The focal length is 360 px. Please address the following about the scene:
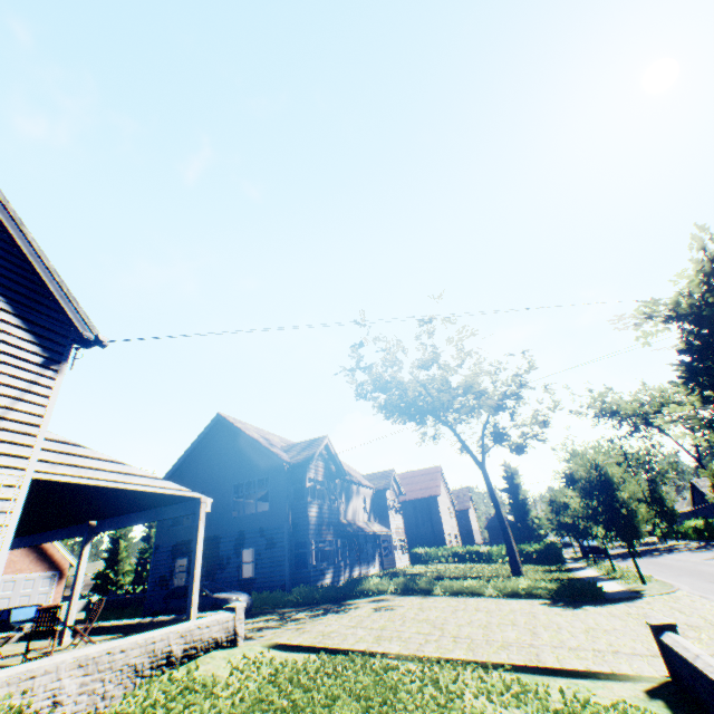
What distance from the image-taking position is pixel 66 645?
10812mm

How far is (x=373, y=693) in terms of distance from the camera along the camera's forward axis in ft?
23.2

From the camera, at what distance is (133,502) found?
1073 centimetres

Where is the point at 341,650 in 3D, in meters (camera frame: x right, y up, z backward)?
(-0.40, -7.87, -9.55)

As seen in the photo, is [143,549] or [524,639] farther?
[143,549]

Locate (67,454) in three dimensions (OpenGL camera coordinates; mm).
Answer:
(-6507, -2194, -8023)

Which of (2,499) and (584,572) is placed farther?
(584,572)

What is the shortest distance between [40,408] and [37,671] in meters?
4.86

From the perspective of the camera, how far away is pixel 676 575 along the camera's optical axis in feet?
64.0

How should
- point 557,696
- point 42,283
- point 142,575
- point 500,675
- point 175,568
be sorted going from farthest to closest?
1. point 142,575
2. point 175,568
3. point 42,283
4. point 500,675
5. point 557,696

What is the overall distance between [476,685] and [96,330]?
38.3 ft

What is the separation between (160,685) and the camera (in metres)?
7.69

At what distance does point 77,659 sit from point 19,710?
49.5 inches

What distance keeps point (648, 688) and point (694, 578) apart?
54.2ft

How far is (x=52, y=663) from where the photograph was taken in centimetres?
662

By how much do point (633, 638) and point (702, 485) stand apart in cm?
6970

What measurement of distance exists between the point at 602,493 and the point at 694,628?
9.39 metres

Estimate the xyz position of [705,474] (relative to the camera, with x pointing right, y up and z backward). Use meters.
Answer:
(28.66, -9.67, -29.34)

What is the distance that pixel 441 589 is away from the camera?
17688 millimetres

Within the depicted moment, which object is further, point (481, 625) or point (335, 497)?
point (335, 497)

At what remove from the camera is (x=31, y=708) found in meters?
6.21

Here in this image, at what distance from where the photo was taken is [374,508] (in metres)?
33.2

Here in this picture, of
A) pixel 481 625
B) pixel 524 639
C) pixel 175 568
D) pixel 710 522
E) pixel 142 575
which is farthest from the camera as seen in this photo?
pixel 142 575
